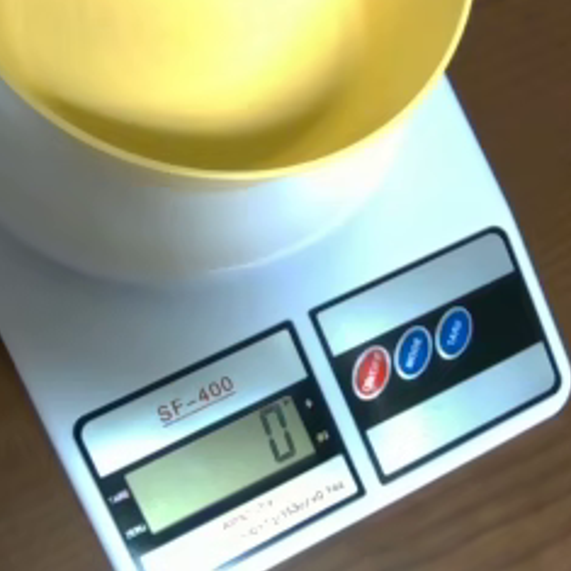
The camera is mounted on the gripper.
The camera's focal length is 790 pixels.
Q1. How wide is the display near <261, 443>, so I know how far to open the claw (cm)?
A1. 1.8 centimeters

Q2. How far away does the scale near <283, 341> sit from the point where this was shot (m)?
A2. 0.224 meters

